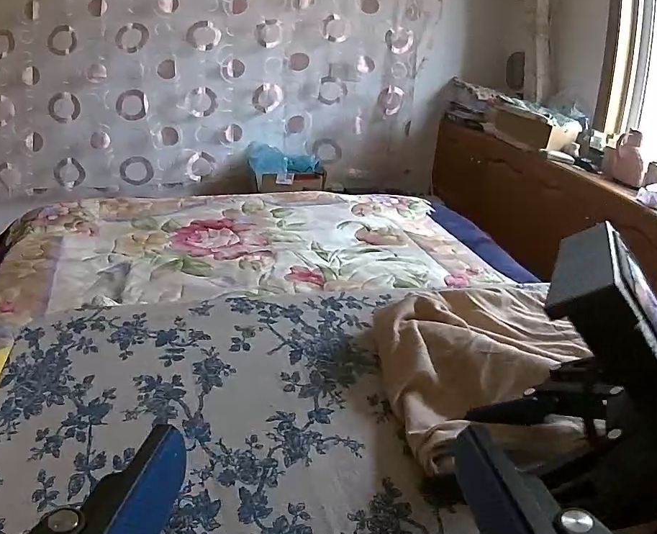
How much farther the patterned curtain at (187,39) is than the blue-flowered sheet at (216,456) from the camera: 1.5 metres.
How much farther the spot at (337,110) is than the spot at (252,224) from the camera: 0.8 metres.
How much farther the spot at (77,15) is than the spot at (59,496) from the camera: 1.3 metres.
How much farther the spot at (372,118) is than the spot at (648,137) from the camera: 0.6 metres.
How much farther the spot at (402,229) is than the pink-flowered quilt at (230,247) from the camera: 0.2 metres.
